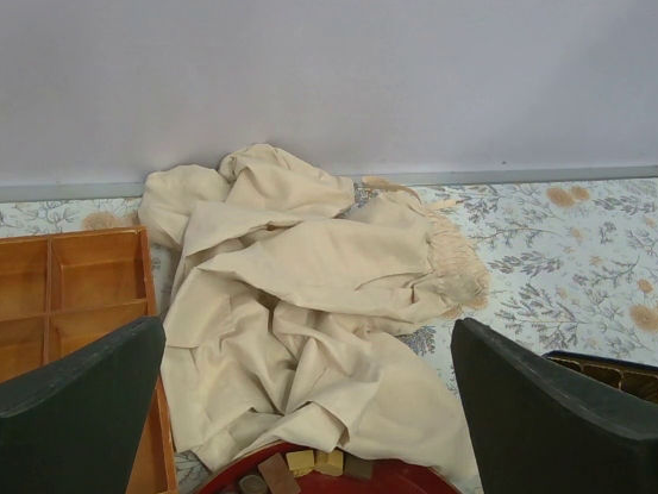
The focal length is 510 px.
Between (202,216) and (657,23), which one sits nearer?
(202,216)

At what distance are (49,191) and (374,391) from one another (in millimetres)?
422

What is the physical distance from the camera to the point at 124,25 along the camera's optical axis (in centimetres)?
46.1

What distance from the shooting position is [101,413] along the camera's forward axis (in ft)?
0.344

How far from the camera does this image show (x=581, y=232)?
69.8 cm

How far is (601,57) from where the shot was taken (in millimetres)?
634

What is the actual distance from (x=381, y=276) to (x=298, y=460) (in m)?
0.203

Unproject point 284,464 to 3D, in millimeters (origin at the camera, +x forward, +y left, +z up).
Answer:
(410, 36, -177)

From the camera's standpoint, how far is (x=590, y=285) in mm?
642

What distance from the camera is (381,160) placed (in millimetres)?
684

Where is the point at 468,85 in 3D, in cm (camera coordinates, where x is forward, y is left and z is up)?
(61.8, -16.6, 19.2)

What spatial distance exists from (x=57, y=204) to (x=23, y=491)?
549mm

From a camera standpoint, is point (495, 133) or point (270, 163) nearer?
point (270, 163)

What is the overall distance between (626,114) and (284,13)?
525mm

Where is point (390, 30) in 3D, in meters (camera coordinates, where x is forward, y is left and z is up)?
(0.534, -0.064, 0.223)

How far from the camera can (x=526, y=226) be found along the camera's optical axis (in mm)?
685

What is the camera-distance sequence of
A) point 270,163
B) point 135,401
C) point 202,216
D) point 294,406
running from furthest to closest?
point 270,163 → point 202,216 → point 294,406 → point 135,401

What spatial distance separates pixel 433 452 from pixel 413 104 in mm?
396

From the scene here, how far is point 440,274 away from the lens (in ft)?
1.833

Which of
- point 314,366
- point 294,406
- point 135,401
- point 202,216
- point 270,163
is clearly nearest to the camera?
point 135,401

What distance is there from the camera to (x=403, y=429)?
16.95 inches

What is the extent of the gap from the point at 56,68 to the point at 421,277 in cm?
41.7
